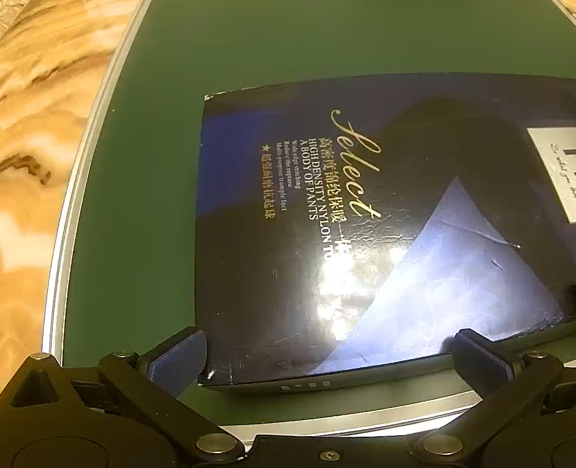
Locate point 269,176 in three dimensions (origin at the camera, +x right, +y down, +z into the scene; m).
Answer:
(-0.009, -0.028, 0.183)

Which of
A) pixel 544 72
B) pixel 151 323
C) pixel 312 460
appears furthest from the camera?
pixel 544 72

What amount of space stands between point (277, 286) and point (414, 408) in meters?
0.101

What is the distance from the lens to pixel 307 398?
18.8 centimetres

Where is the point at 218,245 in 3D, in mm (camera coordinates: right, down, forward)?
(-31, 5, 169)

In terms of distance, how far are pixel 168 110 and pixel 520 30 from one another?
374mm

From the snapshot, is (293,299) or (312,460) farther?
(293,299)

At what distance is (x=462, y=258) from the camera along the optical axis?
0.507 ft

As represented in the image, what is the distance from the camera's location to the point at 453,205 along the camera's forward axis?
166mm

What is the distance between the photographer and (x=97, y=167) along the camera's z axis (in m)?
0.282

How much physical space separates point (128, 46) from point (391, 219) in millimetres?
356

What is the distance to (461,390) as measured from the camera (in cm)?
18.0

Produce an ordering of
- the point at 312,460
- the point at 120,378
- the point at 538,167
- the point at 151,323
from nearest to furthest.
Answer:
the point at 312,460, the point at 120,378, the point at 538,167, the point at 151,323

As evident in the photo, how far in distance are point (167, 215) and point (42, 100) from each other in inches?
10.86

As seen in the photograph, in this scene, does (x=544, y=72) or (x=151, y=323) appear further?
(x=544, y=72)

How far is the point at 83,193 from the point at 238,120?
152 millimetres

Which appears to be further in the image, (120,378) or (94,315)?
(94,315)

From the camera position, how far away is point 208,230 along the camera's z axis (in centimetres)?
17.3

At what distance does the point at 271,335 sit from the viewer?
14.9 centimetres

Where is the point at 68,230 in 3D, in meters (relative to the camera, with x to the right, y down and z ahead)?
(-0.166, -0.003, 0.256)

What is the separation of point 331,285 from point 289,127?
0.089 meters

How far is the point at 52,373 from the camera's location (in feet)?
0.262

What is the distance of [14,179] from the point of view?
1.015ft
